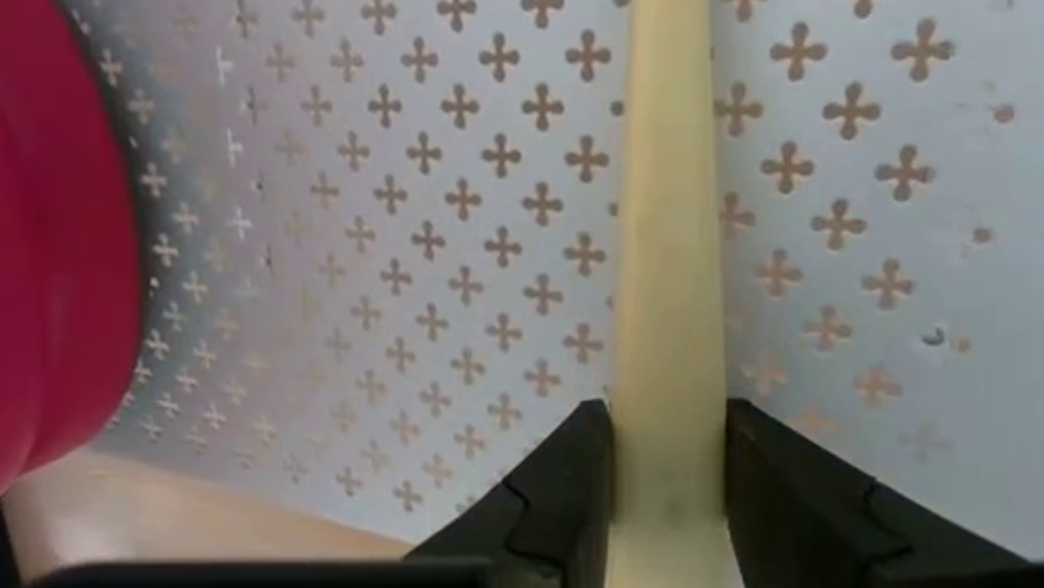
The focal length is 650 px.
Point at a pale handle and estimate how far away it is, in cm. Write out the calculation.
Position in the image: (668, 544)
Edges: (615, 312), (722, 314)
Size in the image = √((722 − 615)² + (314 − 312)²) = 107 px
Actual size ≈ 1.5 cm
Depth = focal length × actual size / size in the image = 650 × 1.5 / 107 = 9.1 cm
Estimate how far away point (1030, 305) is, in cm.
8.4
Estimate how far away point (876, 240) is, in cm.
8.8
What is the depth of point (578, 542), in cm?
6.4
